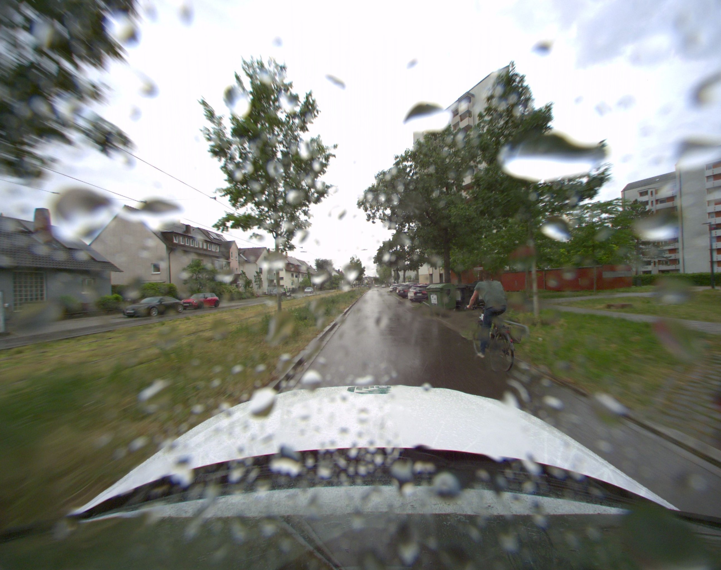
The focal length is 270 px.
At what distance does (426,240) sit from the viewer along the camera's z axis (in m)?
16.2

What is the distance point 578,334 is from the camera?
6.09 metres

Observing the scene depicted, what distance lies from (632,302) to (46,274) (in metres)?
37.3

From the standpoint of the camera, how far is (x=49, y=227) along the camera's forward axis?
22155 millimetres

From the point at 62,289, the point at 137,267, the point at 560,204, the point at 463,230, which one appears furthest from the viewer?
the point at 137,267

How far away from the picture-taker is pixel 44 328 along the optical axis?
44.7 ft

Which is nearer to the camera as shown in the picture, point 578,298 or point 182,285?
point 578,298

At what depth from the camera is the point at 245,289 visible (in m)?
45.0

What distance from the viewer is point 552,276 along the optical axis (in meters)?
27.2

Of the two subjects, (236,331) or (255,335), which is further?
(236,331)

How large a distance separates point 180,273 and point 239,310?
1980cm

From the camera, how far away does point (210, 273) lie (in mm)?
33423

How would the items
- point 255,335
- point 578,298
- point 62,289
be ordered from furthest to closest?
1. point 62,289
2. point 578,298
3. point 255,335

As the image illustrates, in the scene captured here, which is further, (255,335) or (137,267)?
(137,267)

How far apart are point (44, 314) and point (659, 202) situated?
114 meters

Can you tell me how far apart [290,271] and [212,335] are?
237ft

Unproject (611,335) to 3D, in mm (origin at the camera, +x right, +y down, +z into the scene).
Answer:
(5299, 1108, 5817)

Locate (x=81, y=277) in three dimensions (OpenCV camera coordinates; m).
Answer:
(-24.00, -0.48, 22.78)

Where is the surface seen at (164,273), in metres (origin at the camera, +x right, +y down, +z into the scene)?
(-23.94, -1.13, 32.09)

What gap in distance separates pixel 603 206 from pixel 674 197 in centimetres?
7969

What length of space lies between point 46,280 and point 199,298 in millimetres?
10111

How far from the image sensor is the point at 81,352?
7360 mm

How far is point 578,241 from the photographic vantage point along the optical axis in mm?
21137
